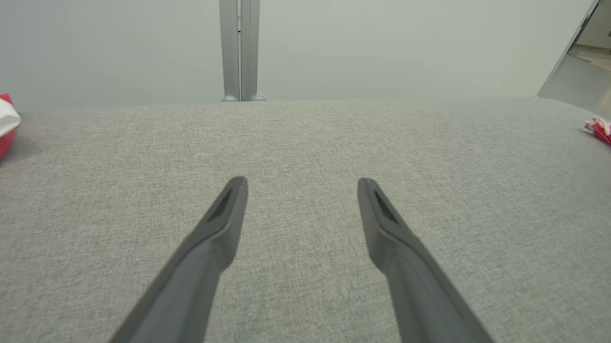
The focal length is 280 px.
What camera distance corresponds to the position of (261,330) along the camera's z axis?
122 mm

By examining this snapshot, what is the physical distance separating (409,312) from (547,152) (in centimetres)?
34.1

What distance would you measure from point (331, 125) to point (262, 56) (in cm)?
37.4

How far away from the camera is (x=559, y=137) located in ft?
1.136

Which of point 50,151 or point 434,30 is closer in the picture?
point 50,151

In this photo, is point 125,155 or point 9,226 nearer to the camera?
point 9,226

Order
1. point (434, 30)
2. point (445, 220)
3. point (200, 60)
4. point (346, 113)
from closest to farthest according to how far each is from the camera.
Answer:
1. point (445, 220)
2. point (346, 113)
3. point (200, 60)
4. point (434, 30)

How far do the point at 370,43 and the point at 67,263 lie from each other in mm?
669

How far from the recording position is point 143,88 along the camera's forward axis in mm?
545

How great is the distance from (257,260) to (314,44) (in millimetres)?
558

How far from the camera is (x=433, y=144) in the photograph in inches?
10.95

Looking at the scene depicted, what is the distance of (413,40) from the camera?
671 millimetres

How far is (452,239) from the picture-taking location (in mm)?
180

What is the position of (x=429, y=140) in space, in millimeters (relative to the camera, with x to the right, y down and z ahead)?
(124, -31, 283)

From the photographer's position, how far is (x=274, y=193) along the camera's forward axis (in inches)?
7.49

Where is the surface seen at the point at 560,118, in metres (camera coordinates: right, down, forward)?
(0.382, -0.079, 0.417)

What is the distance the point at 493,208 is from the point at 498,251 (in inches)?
1.70

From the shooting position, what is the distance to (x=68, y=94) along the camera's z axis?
1.652 ft

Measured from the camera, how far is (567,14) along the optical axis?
30.24 inches

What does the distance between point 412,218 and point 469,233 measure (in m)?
0.038

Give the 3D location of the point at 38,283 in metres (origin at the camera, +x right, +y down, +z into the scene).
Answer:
(-0.127, 0.054, 0.121)

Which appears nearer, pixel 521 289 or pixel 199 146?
pixel 521 289

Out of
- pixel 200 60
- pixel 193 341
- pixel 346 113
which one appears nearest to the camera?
pixel 193 341
